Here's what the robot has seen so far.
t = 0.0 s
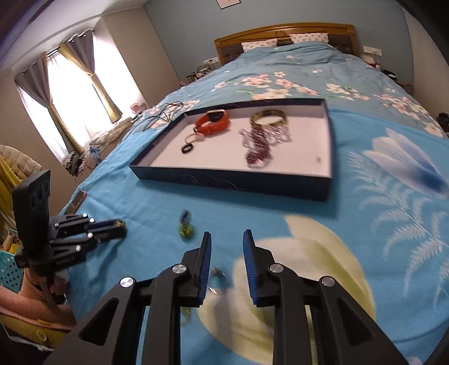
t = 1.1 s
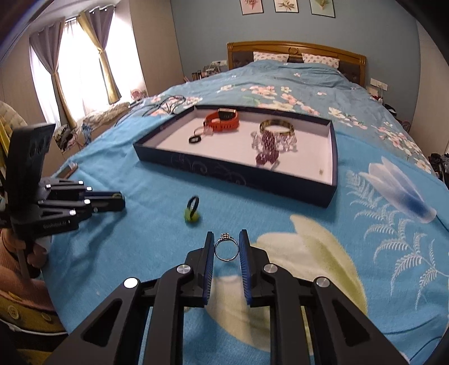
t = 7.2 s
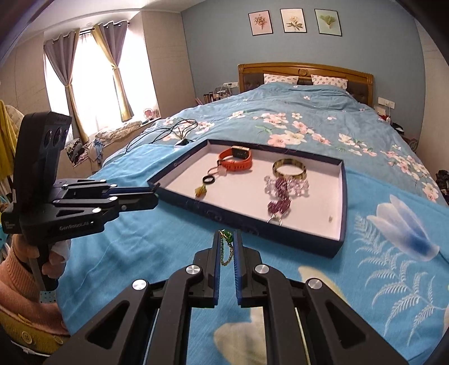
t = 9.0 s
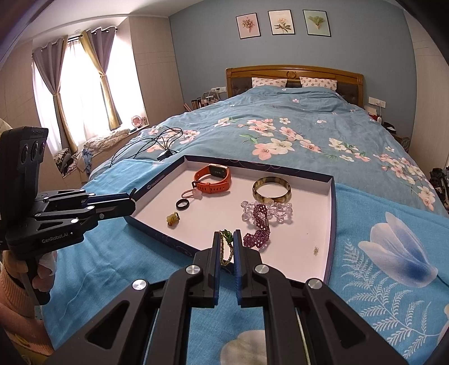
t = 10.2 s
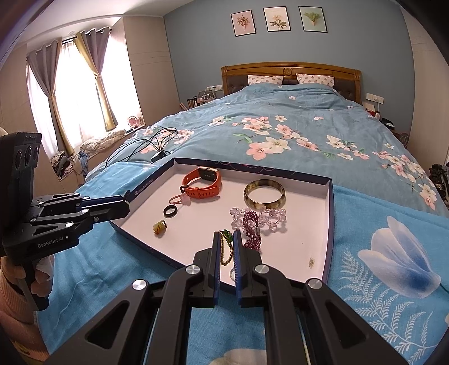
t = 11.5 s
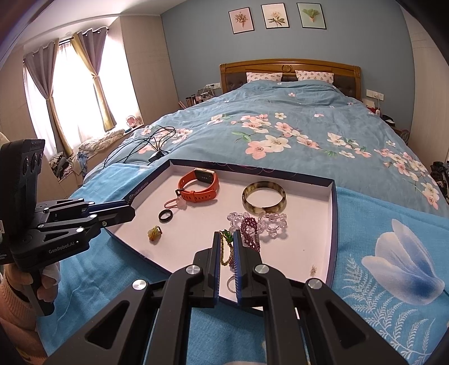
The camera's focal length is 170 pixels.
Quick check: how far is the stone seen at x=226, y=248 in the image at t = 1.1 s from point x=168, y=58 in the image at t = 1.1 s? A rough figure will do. 302 centimetres.
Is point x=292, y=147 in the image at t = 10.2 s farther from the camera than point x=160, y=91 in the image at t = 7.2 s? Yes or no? No.
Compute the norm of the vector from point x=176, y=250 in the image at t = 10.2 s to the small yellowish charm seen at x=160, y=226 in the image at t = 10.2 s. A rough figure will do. 4 centimetres.
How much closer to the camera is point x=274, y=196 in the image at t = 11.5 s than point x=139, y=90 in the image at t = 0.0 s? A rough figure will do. 169 centimetres.
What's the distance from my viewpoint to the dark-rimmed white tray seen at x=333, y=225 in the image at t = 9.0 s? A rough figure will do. 18 centimetres.
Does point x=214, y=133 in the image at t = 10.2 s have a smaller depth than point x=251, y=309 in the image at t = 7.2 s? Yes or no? No.
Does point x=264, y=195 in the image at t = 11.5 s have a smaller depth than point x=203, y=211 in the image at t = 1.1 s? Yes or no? No.
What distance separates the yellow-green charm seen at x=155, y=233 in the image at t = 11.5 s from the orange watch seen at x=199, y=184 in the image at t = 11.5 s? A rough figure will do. 12 centimetres.
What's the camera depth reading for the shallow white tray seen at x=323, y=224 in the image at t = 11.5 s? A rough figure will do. 19 centimetres.
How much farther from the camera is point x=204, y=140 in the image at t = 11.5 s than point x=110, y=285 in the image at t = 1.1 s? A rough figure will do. 44 centimetres.
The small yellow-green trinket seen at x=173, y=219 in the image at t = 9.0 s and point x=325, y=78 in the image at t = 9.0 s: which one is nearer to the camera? The small yellow-green trinket seen at x=173, y=219 in the image at t = 9.0 s.
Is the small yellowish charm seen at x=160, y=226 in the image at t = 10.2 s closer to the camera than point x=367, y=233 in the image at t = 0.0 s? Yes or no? No.
